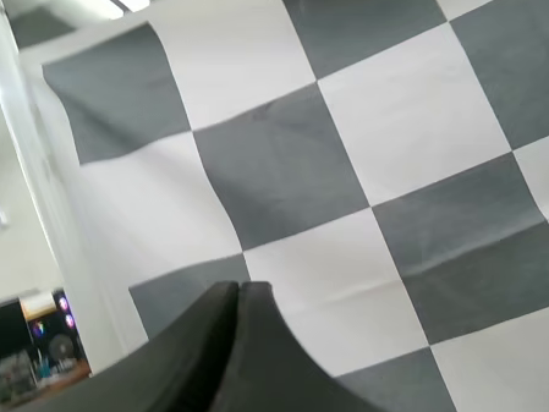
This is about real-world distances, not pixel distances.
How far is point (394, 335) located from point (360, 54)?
0.310m

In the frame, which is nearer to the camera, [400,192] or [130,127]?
[400,192]

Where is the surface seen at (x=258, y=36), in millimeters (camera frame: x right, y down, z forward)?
(-19, -203, 558)

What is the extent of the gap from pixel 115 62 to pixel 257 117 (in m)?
0.201

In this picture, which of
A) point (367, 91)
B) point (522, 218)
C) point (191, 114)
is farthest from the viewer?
point (191, 114)

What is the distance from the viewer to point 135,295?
58.4cm

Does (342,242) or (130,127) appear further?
(130,127)

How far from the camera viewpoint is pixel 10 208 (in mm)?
3700

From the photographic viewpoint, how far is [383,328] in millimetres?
502

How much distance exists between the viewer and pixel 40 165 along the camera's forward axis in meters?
0.580

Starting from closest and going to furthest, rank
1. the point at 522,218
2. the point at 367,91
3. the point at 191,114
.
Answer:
the point at 522,218, the point at 367,91, the point at 191,114

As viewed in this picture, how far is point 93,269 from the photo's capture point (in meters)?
0.596

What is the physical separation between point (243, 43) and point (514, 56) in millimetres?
302

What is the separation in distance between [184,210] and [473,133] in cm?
33.5

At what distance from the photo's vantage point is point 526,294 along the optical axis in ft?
1.540

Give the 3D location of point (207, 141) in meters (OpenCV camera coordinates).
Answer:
(-0.079, -0.077, 0.561)

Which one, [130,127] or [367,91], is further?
[130,127]

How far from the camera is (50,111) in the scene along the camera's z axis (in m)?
0.609

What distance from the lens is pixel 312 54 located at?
543 millimetres

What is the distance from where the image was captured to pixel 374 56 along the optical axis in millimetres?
524

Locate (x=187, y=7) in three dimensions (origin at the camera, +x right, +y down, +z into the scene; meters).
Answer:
(-0.106, -0.243, 0.574)

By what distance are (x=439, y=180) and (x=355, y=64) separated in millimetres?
161

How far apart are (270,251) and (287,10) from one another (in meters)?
0.282
